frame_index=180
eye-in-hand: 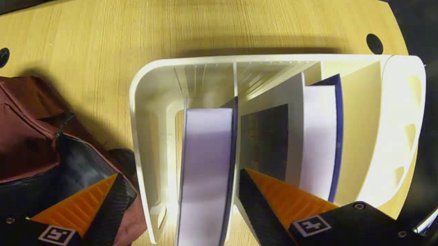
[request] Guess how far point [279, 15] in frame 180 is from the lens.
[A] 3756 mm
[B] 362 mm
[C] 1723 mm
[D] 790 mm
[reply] B
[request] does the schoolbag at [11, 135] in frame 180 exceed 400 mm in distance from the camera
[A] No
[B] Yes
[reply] A
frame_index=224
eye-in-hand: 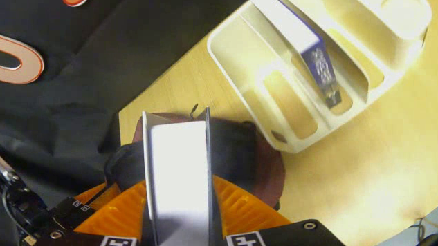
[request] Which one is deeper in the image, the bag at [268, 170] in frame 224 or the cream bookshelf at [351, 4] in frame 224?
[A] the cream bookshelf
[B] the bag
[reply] B
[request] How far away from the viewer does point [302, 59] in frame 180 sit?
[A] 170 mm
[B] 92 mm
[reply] A
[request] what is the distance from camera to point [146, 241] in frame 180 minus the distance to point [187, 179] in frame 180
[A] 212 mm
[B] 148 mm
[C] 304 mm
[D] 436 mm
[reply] A
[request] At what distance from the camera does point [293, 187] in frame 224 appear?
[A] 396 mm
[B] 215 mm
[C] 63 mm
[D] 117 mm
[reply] A
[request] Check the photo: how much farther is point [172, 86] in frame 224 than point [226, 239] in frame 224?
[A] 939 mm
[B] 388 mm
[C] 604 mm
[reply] C
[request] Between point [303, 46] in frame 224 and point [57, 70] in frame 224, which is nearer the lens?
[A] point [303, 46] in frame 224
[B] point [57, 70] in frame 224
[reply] A
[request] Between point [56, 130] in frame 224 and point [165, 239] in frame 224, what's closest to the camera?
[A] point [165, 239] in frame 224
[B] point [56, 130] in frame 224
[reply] A
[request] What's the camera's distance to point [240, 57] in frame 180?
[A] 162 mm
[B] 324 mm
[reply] A
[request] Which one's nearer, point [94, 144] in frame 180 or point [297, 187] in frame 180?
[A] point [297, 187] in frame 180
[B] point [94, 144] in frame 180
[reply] A
